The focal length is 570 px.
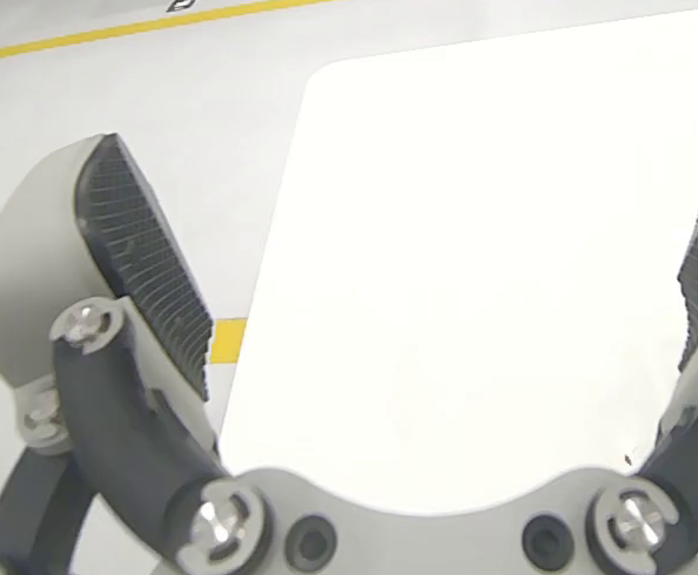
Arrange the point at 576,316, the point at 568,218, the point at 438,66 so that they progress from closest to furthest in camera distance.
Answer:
1. the point at 576,316
2. the point at 568,218
3. the point at 438,66

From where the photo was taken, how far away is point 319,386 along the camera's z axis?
333 mm

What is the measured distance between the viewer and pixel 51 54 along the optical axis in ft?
7.941

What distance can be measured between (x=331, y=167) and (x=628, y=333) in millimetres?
236

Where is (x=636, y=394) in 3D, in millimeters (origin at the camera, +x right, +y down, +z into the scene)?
(141, 55, 275)

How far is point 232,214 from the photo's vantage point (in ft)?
5.058

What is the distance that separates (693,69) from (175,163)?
1.591 metres

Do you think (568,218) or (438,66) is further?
(438,66)

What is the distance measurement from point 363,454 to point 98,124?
1.997m

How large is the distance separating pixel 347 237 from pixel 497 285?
107mm

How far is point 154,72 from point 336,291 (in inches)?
80.02

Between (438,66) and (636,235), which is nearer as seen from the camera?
(636,235)

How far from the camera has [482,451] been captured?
0.944ft

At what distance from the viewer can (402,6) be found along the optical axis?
1889 millimetres

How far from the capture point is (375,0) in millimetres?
1956

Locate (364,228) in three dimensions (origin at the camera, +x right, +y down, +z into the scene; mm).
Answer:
(10, -39, 382)

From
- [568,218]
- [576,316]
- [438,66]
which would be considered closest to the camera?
[576,316]

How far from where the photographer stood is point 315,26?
6.435ft

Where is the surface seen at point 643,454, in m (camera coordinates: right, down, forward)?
(0.135, 0.079, 0.261)

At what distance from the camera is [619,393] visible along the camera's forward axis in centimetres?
27.8

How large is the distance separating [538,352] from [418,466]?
0.273 feet

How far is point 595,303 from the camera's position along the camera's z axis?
11.99 inches
